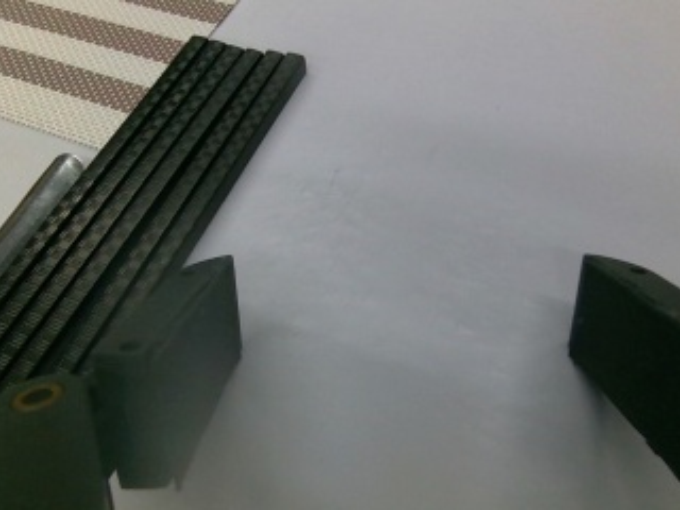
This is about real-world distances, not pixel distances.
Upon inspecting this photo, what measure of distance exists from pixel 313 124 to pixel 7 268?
0.09 meters

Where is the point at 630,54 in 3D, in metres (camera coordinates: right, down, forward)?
(0.094, -0.065, 0.144)

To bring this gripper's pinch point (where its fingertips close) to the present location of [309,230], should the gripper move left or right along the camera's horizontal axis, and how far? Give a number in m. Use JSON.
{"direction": "left", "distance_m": 0.023}

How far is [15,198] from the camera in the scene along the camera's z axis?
0.422 ft

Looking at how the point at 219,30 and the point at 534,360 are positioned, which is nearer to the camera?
the point at 534,360

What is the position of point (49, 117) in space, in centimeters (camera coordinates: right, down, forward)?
(-8.6, -4.1, 14.2)

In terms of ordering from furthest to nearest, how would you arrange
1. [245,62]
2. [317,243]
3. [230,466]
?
[245,62]
[317,243]
[230,466]

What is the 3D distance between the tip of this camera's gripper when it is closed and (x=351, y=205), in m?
0.03

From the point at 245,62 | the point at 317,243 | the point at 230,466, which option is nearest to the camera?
the point at 230,466

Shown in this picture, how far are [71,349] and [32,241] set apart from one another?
3.2 centimetres

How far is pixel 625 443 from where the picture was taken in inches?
3.58

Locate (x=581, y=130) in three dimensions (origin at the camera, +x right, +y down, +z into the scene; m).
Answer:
(0.070, -0.036, 0.130)

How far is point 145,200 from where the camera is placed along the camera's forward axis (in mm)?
120

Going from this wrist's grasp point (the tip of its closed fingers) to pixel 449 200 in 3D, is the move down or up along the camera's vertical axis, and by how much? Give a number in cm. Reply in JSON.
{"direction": "up", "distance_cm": 2.1}

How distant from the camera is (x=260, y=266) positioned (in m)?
0.12

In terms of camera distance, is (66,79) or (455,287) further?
(66,79)

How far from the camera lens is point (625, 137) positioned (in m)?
0.13

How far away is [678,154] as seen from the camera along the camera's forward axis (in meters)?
0.12

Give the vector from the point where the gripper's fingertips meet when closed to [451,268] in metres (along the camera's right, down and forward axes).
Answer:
(0.012, -0.003, 0.000)

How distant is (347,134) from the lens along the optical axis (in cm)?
13.3

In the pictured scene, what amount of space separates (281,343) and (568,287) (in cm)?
6.9

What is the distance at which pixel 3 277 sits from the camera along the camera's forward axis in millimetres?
113

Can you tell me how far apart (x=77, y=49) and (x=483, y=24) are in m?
0.14

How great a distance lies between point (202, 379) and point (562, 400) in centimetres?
7.3

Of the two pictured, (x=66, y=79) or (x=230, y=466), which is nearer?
(x=230, y=466)

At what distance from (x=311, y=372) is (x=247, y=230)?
0.04 metres

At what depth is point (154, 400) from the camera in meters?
0.06
